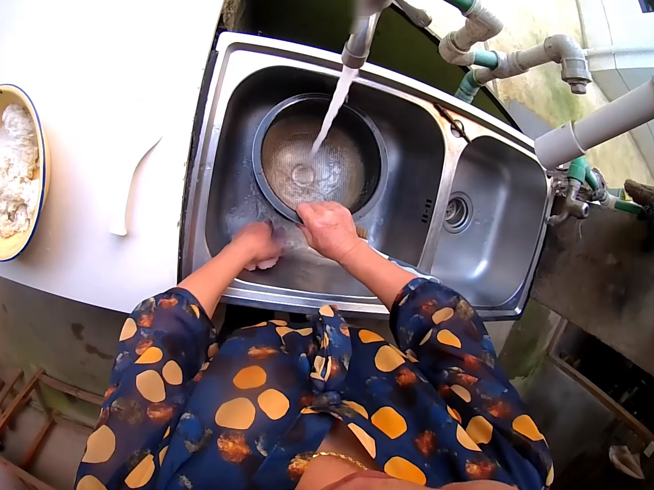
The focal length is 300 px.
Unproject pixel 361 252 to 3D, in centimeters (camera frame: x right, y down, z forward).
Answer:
(5.0, 1.1, 43.1)

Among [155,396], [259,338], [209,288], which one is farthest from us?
[209,288]

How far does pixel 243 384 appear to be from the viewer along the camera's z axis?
0.23 meters

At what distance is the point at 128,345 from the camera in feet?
0.83

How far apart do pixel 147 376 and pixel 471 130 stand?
0.61 metres

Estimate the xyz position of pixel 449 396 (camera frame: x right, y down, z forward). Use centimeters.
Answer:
(11.7, 14.2, 23.6)

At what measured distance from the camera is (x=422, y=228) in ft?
1.79

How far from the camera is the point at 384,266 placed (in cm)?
41.1

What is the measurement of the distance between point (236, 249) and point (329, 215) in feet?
0.48

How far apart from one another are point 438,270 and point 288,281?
40.9cm

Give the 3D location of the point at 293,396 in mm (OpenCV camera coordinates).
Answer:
(-26, 133, 235)

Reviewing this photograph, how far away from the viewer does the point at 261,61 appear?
37.4cm

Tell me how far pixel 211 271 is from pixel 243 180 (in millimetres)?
269

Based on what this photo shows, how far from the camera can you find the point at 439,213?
0.52 m

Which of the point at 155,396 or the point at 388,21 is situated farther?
the point at 388,21

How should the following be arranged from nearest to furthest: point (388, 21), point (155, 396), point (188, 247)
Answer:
point (155, 396)
point (188, 247)
point (388, 21)

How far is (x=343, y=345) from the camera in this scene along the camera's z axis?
0.898 ft

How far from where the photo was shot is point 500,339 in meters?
1.64

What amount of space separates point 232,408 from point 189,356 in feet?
0.36

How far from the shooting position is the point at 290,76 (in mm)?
671

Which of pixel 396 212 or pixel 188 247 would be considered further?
pixel 396 212

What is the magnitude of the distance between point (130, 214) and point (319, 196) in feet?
1.23

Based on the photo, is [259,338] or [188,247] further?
[188,247]
